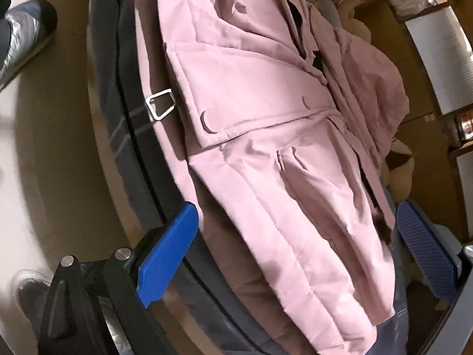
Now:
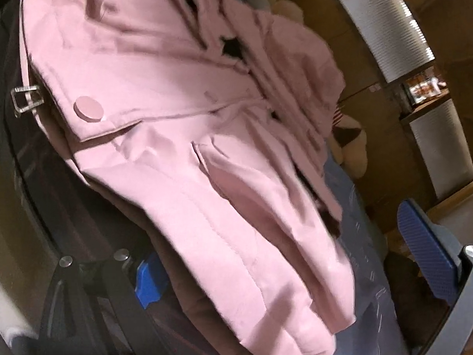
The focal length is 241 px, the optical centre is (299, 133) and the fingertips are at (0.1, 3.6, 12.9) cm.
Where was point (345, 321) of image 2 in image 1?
[385, 313]
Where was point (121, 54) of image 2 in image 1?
[245, 53]
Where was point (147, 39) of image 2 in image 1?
[266, 41]
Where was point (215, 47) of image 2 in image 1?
[310, 57]
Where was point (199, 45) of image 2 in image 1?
[299, 53]
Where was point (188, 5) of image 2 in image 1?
[292, 16]
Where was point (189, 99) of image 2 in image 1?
[295, 100]
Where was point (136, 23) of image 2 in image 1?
[257, 26]
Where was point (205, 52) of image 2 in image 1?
[304, 60]
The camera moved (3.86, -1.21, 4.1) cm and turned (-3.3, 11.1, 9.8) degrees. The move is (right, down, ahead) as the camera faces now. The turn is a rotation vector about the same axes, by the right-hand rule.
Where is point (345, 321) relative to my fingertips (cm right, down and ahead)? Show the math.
Same point in image 1: (385, 313)
Lens distortion: too large to triangulate
Depth ≈ 15.9 cm
Right of the camera ≈ 4.0 cm
Down from the camera ≈ 16.3 cm
Offset = (right, down, depth) − fingertips = (4.0, 16.3, 15.9) − (0.1, 3.6, 12.9) = (3.9, 12.7, 3.0) cm
Between the fingers? no
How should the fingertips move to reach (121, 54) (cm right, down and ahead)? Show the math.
Same point in image 1: (245, 53)
Lens distortion: too large to triangulate
Depth ≈ 13.5 cm
Right of the camera ≈ -13.2 cm
Down from the camera ≈ -5.9 cm
Offset = (right, down, depth) − fingertips = (-13.2, -5.9, 13.5) − (0.1, 3.6, 12.9) = (-13.3, -9.5, 0.6) cm
Between the fingers? no
